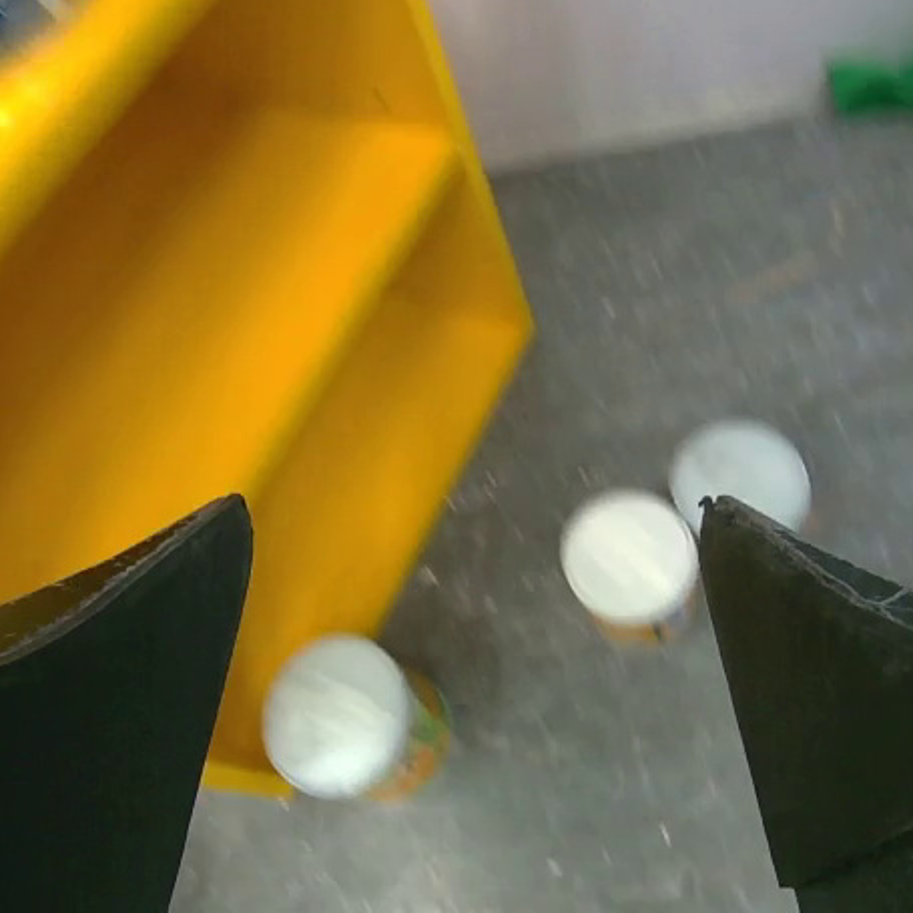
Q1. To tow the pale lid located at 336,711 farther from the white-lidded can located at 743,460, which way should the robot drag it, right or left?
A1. left

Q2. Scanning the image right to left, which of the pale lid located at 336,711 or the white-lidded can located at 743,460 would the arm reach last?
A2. the pale lid

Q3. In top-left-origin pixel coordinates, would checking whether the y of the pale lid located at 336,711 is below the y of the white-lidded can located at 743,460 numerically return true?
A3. no

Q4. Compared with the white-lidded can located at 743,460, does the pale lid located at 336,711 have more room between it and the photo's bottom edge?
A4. no

